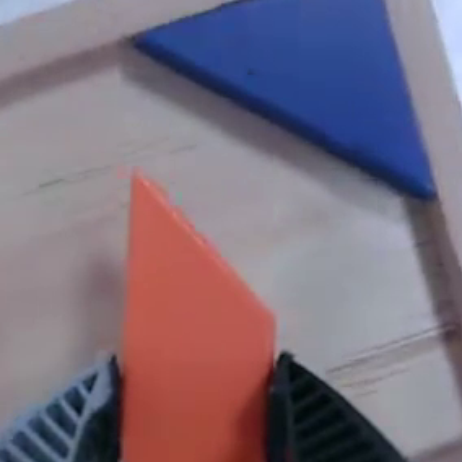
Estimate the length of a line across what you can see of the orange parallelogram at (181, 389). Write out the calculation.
Physical size: about 2.3 cm
Edge pixels: (124, 386), (267, 394)
Size in the image = sqrt((267 - 124)^2 + (394 - 386)^2) = 143 px
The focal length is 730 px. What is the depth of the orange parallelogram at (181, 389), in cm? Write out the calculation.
Depth = focal length * physical size / size in the image = 730 * 2.3 / 143 = 11.7 cm
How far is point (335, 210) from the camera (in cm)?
14.8
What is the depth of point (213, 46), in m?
0.139
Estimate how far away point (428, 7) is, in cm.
14.2
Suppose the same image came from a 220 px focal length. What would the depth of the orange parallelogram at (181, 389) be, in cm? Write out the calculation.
Depth = focal length * physical size / size in the image = 220 * 2.3 / 143 = 3.5 cm
